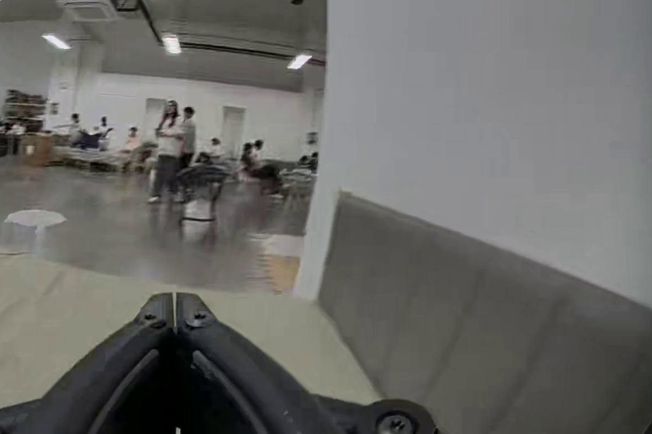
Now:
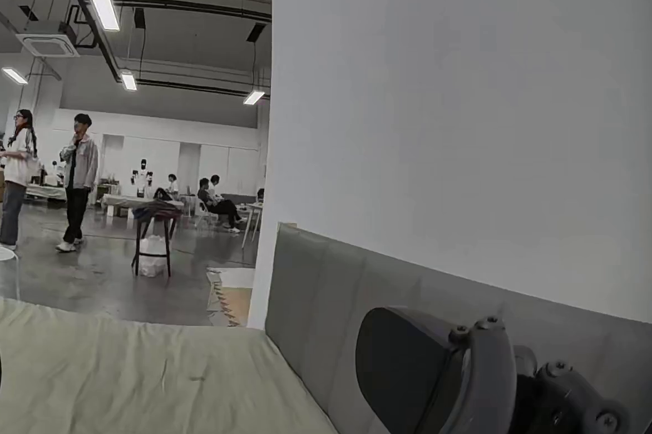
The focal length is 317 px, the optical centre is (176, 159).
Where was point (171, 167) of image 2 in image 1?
[214, 131]
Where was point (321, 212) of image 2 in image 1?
[381, 182]
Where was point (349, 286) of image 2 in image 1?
[414, 260]
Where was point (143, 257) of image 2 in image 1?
[188, 221]
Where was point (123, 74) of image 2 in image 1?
[166, 37]
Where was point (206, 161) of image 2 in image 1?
[250, 125]
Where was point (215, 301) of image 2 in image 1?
[256, 267]
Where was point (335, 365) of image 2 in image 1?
[393, 341]
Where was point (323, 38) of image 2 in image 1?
[385, 2]
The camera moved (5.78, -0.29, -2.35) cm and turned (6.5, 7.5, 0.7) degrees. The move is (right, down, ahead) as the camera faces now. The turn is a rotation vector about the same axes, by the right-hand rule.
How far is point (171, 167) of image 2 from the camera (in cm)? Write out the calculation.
Same point in image 1: (214, 131)
Lens distortion: small
With the camera's turn undone = (214, 131) rotated by (-6.5, -7.5, -0.7) degrees = (172, 167)
Disparity in x = 172 − 171 = 1 px, too small to triangulate
Depth by eye ≈ 891.3 cm
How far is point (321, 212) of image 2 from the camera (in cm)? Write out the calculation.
Same point in image 1: (381, 182)
Lens distortion: too large to triangulate
Depth by eye ≈ 91.0 cm
